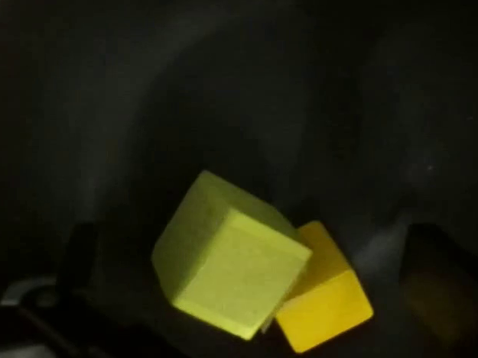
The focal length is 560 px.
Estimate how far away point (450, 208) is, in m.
0.178
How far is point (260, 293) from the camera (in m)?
0.157
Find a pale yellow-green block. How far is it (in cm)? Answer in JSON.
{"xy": [231, 253], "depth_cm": 15.1}
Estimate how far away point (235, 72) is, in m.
0.165
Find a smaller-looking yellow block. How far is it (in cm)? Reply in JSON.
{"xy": [326, 307], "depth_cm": 17.1}
